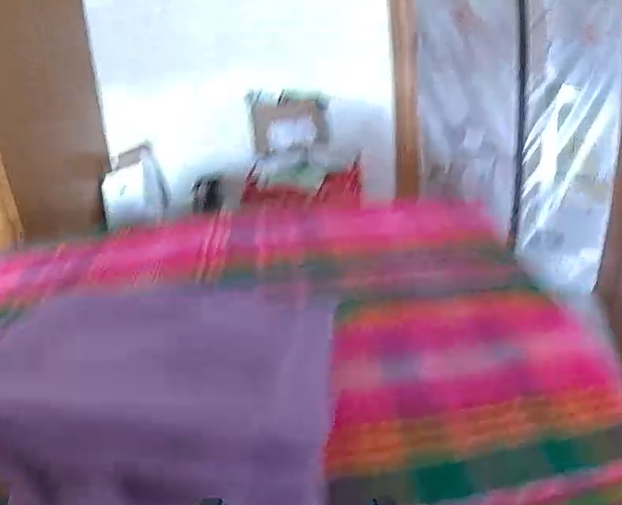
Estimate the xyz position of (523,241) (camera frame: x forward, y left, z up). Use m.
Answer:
(1.823, -0.847, 0.082)

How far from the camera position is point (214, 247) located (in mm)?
565

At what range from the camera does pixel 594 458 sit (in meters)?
0.237

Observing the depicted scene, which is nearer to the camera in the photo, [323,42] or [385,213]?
[385,213]

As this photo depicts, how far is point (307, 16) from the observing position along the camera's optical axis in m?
1.354

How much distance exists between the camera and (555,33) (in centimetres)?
147.4

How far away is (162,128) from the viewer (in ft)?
5.129

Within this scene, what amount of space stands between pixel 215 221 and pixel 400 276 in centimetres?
29.1

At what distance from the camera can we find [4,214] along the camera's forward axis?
1.106m

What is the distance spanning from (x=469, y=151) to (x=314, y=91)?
64.0 cm

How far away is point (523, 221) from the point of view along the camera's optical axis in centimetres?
179.6

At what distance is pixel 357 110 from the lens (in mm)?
1452

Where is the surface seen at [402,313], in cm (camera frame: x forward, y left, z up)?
(40.1, -7.7, -5.0)

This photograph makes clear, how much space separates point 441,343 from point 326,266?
0.168m

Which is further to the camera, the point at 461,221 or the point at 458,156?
the point at 458,156

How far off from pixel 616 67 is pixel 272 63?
123.7cm

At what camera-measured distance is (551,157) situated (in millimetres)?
1674

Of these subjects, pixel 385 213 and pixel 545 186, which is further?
pixel 545 186

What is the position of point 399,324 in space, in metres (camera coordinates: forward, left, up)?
(0.387, -0.072, -0.057)

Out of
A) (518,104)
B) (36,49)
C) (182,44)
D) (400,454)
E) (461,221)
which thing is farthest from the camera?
(518,104)

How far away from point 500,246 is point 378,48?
1.038 metres

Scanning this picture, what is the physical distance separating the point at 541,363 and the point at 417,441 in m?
0.128

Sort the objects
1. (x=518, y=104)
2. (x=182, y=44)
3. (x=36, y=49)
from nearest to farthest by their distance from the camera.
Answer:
(x=36, y=49)
(x=182, y=44)
(x=518, y=104)
